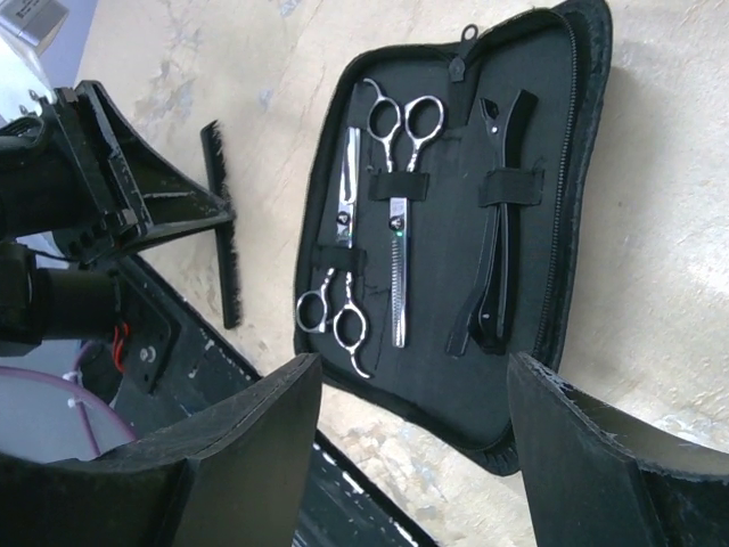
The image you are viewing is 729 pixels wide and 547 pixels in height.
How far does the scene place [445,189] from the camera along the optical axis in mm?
273

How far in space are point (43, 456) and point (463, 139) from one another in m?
0.573

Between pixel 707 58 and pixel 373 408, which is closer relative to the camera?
pixel 707 58

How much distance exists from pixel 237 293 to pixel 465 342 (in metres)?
0.228

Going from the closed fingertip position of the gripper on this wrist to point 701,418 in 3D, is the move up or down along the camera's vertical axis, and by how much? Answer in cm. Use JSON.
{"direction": "down", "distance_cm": 3.3}

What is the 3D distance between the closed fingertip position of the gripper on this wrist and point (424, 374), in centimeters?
12.9

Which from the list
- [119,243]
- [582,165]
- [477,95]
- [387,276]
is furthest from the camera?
[119,243]

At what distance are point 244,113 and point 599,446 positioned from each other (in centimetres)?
38.7

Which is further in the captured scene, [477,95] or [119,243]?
[119,243]

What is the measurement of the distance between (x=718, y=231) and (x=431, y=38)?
19.4cm

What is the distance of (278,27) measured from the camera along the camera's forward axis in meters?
0.386

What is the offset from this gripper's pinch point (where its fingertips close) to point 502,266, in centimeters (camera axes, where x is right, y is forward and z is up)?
(4.8, 7.0, 3.2)

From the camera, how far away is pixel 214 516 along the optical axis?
0.072 meters

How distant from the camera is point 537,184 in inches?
8.32

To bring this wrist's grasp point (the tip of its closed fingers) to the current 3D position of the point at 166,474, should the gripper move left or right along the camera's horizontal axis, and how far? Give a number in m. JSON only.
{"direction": "left", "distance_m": 0.037}

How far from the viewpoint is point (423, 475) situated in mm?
277

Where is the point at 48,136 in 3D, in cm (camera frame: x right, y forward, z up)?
(-18.0, 30.3, 7.9)

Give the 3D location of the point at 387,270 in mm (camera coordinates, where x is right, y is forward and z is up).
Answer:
(15, 296, 2)

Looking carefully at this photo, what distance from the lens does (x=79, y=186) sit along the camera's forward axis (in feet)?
1.005

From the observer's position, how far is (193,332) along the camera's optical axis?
1.375 feet

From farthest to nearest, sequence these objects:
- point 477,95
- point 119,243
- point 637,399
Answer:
point 119,243
point 477,95
point 637,399

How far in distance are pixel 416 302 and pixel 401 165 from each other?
0.270 feet

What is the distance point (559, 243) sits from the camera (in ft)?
0.640

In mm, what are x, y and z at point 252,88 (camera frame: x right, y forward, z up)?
(-87, 399, 145)

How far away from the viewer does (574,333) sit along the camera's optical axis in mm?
230

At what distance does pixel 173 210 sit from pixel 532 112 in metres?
0.244
